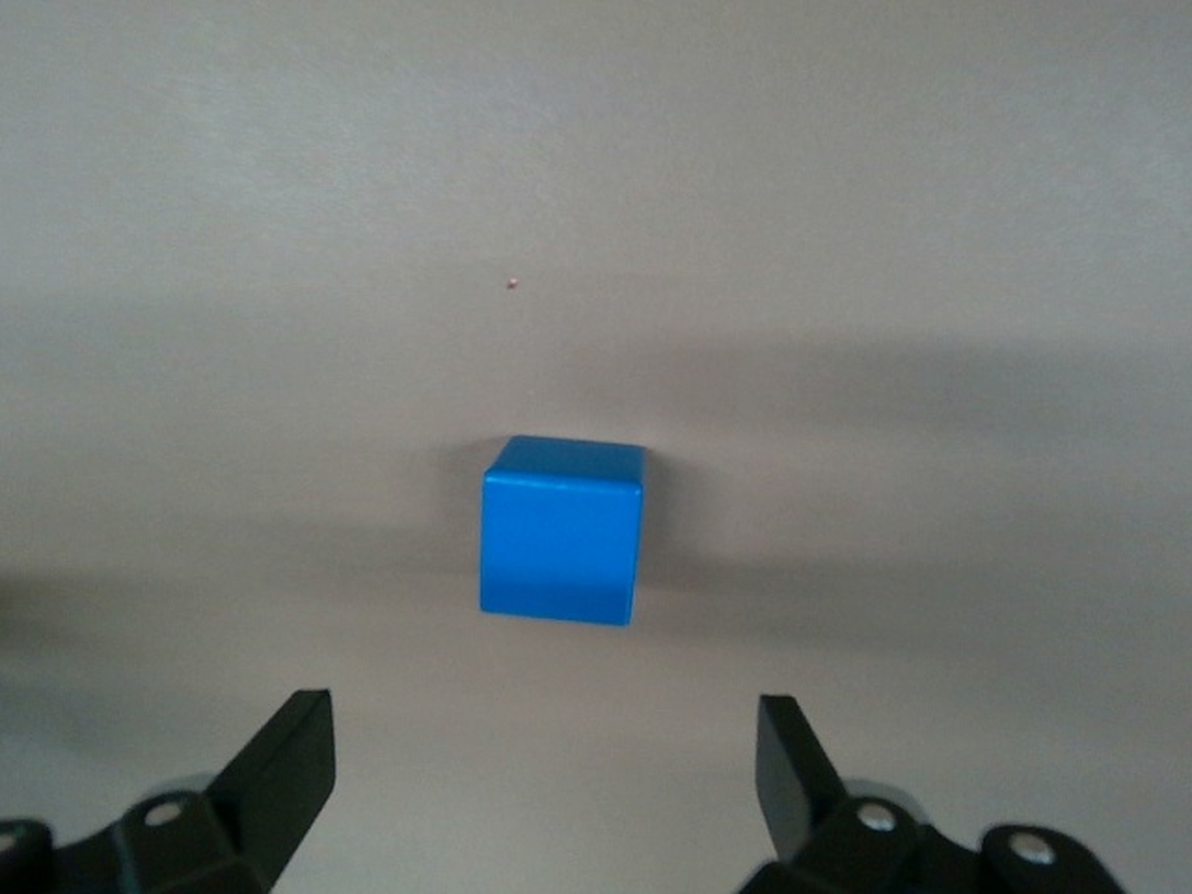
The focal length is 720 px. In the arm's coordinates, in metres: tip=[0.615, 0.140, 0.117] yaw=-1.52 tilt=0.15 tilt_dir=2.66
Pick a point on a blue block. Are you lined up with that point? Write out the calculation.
Blue block: pixel (561, 529)
Spot straight below the gripper: (580, 583)
Error right in the picture ≈ -0.005 m
Error up in the picture ≈ 0.018 m
Picture right, in the arm's axes = (cos(yaw), sin(yaw)) = (cos(-1.52), sin(-1.52)) = (0.051, -0.999)
Picture up, in the arm's axes = (-sin(yaw), cos(yaw)) = (0.999, 0.051)
Move = error right · picture right + error up · picture up = -0.005 · (0.051, -0.999) + 0.018 · (0.999, 0.051) = (0.018, 0.006) m
Target = tip + move = (0.615, 0.140) + (0.018, 0.006) = (0.633, 0.146) m
Distance to move = √(0.018² + 0.006²) = 0.019 m
Lined up (within 0.02 m)? 0.019 < 0.02, so yes
